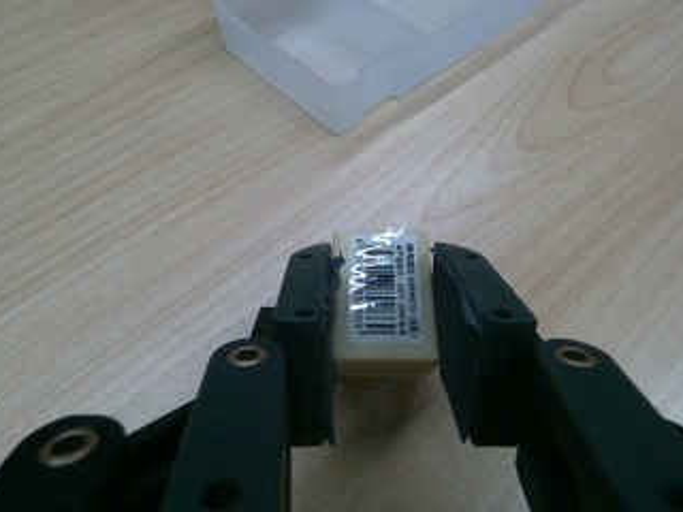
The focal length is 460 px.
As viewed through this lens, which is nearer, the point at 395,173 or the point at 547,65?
the point at 395,173

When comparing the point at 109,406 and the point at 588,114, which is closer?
the point at 109,406

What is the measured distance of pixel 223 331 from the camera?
0.401 ft

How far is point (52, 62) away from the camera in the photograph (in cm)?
18.3

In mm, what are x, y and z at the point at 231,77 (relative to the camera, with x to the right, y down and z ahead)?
(-42, -68, 176)

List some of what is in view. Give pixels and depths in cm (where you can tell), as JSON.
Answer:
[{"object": "clear box", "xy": [370, 43]}, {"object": "small cream eraser", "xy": [380, 299], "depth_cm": 9.5}]

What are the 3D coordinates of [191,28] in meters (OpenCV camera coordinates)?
(-0.063, -0.096, 0.193)

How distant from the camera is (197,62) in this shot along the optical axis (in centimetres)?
18.1

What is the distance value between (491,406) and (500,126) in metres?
0.113

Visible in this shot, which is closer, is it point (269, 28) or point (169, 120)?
point (169, 120)

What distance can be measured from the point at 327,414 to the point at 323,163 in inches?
3.68

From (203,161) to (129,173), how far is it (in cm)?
2.5

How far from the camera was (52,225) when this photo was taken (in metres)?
0.141

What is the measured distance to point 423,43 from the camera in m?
0.156

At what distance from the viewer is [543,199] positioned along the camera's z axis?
143mm

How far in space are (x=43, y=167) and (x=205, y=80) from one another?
6.5 centimetres

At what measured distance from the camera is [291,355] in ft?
0.248

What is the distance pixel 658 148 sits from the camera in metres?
0.154
